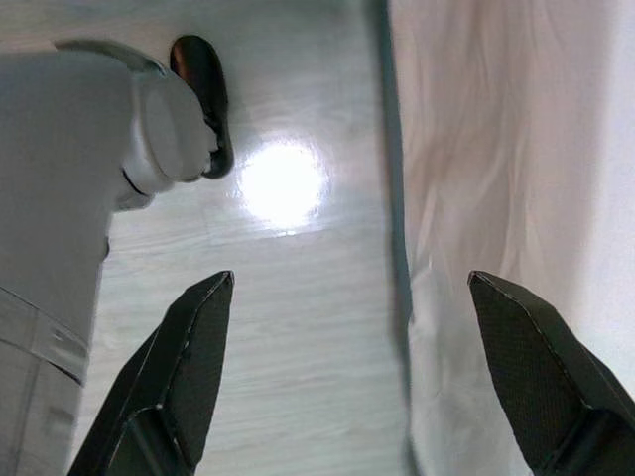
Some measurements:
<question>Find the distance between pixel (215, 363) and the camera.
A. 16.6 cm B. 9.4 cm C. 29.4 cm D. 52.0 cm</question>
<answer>B</answer>
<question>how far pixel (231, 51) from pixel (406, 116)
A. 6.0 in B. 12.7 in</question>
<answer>B</answer>
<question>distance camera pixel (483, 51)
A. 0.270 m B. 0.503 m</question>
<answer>A</answer>
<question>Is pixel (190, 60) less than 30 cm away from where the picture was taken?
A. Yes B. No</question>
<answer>B</answer>
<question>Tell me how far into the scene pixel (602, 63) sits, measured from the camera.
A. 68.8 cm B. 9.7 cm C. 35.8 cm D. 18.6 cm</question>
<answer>D</answer>
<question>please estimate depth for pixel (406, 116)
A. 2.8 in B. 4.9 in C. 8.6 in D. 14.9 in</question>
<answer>D</answer>
